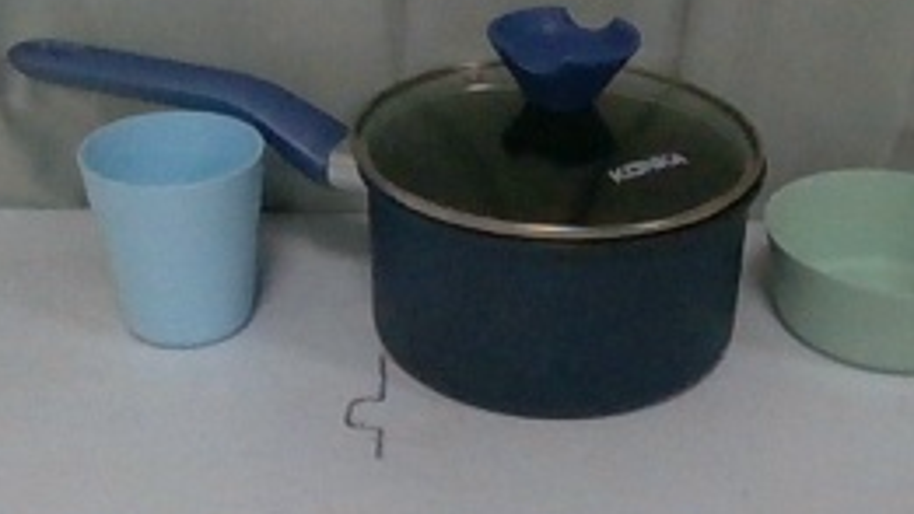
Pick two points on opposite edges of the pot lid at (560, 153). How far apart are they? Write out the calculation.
Actual size ~ 16.4 cm
Opposite edges: (354, 143), (760, 163)
Size in pixels = sqrt((760 - 354)**2 + (163 - 143)**2) = 406 px
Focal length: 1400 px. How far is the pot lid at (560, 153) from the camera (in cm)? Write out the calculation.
Distance = focal length * actual size / size in pixels = 1400 * 16.4 / 406 = 56.6 cm
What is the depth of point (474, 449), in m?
0.554
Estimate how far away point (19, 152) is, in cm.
68.5
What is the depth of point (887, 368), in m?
0.608
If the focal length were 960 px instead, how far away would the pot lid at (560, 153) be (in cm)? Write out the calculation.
Distance = focal length * actual size / size in pixels = 960 * 16.4 / 406 = 38.8 cm
